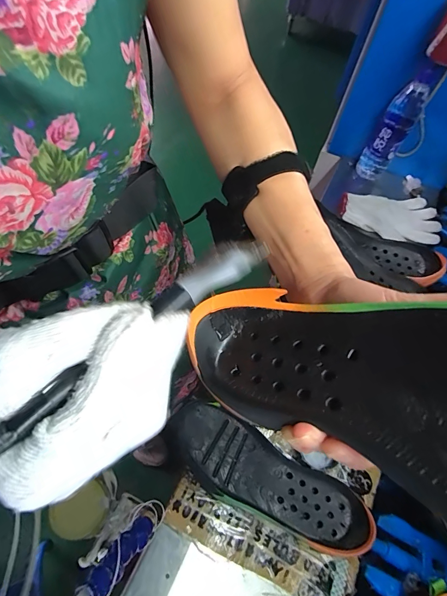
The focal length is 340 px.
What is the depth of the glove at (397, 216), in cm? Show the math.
Edge pixels: (341, 214), (441, 227)
Physical size ≈ 21.6 cm
Apparent size = √((441 − 341)² + (227 − 214)²) = 101 px
Distance = focal length × physical size / apparent size = 340 × 21.6 / 101 = 72.7 cm
